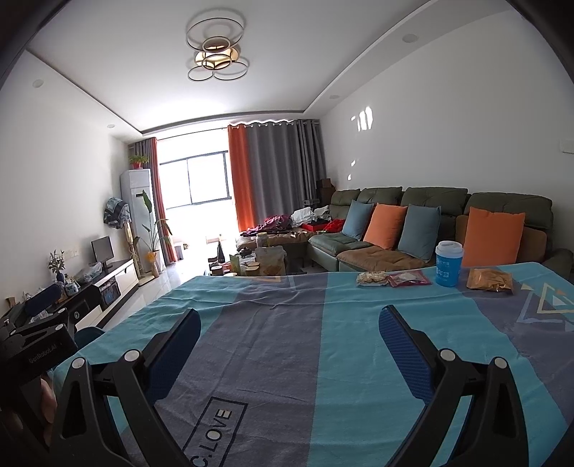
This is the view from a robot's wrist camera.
1. Of the spot at pixel x=290, y=324 and the spot at pixel x=317, y=97, is the latter farther from the camera?
yes
2. Of the spot at pixel x=265, y=190 and the spot at pixel x=361, y=107, is the latter farther from the camera?
no
3. Of the spot at pixel x=268, y=356 and the spot at pixel x=124, y=133, is the latter farther from the camera?
yes
4. The spot at pixel x=160, y=270 — depth?
~3.11 m
5. If you stretched a string from the spot at pixel x=268, y=356 straight to the spot at pixel x=160, y=270, how long would it be?
~3.53 m
